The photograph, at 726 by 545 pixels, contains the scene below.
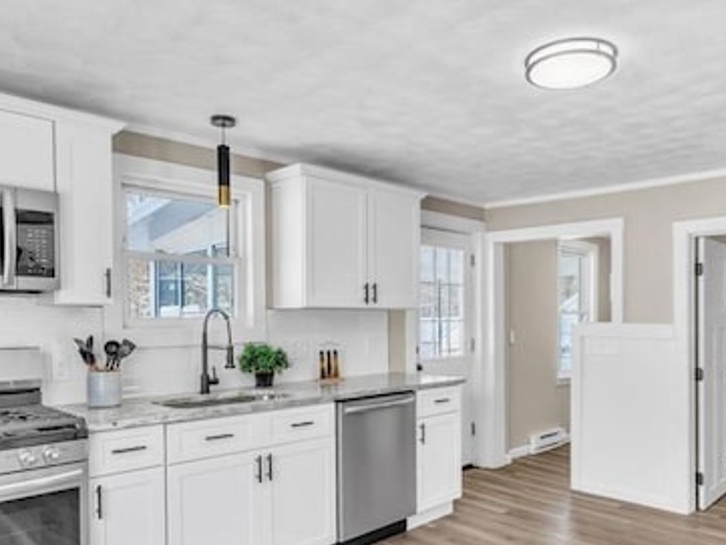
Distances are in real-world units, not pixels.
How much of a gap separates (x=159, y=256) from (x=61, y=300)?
2.44 ft

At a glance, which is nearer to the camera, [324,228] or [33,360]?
[33,360]

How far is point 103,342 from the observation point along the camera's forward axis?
3304mm

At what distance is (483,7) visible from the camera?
2133 millimetres

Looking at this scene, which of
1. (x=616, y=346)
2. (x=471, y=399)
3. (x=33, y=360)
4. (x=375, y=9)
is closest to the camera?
(x=375, y=9)

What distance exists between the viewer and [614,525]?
390cm

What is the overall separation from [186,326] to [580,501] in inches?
118

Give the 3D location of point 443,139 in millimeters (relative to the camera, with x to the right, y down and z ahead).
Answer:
(466, -748, 3662)

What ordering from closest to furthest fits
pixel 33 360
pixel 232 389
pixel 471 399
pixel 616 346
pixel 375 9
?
pixel 375 9
pixel 33 360
pixel 232 389
pixel 616 346
pixel 471 399

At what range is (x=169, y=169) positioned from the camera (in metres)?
3.66

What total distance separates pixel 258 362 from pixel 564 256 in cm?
400

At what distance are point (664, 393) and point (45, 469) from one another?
3.79 metres

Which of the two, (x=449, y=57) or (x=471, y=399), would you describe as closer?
(x=449, y=57)

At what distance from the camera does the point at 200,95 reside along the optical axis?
304cm

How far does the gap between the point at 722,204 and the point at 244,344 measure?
10.7 ft

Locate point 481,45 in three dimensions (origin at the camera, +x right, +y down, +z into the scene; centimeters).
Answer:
(45, -85, 242)

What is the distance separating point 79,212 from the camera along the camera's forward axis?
9.84ft

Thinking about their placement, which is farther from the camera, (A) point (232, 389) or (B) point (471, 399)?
(B) point (471, 399)

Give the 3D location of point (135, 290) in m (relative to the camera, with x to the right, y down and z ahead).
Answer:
(-1.22, 0.11, 3.57)

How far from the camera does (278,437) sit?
126 inches

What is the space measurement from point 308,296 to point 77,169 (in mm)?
1412

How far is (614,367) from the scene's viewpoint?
4582mm

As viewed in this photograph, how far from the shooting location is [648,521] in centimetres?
397
